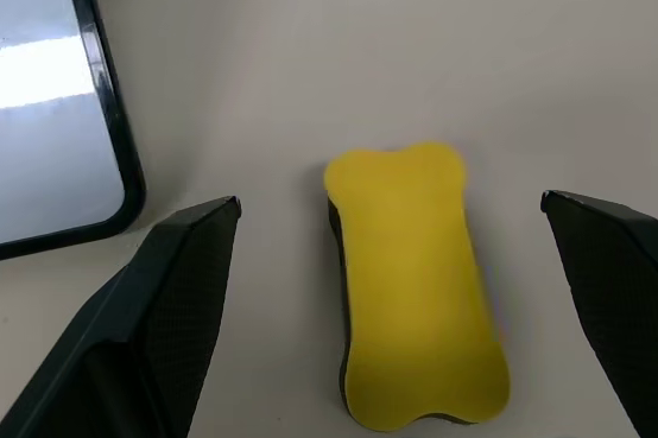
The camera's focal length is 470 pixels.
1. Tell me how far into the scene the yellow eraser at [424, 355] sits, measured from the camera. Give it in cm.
10.5 cm
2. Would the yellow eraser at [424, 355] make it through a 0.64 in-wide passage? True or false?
false
